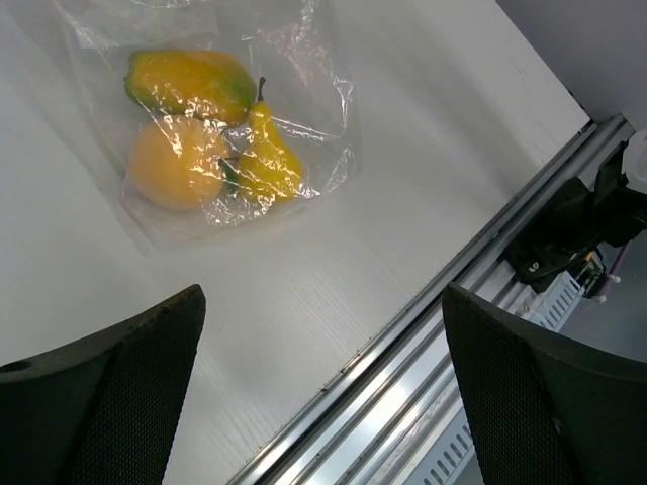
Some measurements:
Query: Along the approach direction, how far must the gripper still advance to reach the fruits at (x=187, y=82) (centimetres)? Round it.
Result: 24 cm
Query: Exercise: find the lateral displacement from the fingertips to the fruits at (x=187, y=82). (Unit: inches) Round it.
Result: left by 5 in
